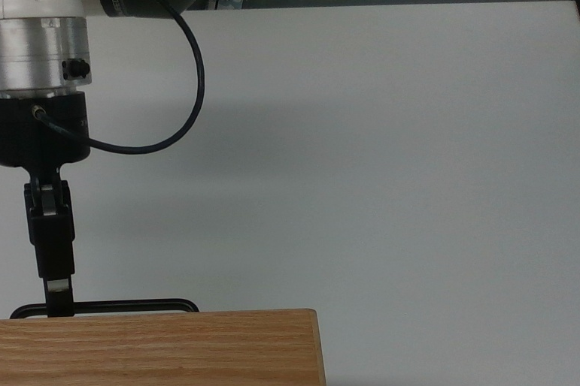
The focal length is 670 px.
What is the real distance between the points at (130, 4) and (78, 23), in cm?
8.0
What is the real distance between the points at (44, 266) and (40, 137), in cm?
9.6
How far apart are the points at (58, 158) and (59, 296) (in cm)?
11.0
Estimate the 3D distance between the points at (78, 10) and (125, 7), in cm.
7.8
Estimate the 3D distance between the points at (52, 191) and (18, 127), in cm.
5.2
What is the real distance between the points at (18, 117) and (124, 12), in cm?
14.8
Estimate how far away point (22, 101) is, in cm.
53.5
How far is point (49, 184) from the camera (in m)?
0.500
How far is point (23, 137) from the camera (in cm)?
48.7
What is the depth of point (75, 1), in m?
0.480
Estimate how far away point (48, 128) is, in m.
0.489
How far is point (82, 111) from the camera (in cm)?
51.1
